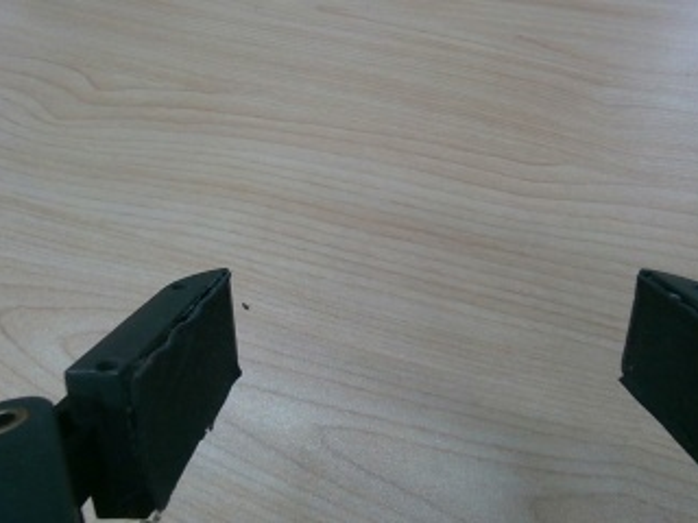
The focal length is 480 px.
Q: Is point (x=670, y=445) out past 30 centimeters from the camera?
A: Nope
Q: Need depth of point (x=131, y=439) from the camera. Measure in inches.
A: 2.6 inches
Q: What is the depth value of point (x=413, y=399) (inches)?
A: 5.3 inches
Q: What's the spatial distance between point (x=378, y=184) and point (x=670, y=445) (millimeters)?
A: 128 millimeters
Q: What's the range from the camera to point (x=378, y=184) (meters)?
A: 0.186 meters
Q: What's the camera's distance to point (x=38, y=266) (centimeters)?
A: 17.6 centimeters
